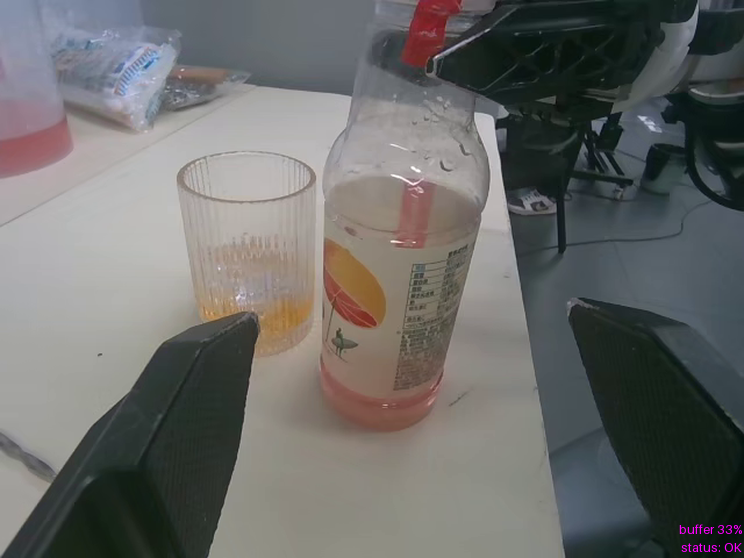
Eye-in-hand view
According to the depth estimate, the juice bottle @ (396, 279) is 18 centimetres from the camera.
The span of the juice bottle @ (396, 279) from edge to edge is 6 centimetres.
